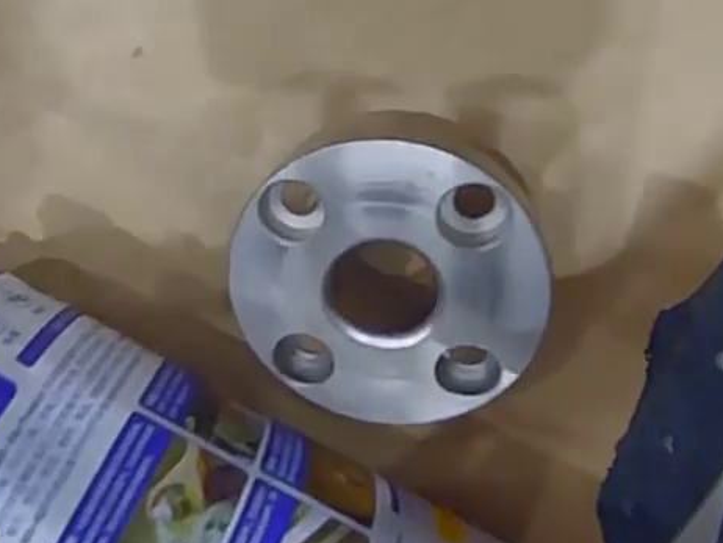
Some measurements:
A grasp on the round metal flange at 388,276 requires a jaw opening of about 5.6 centimetres.
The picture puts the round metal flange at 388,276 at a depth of 14.4 centimetres.
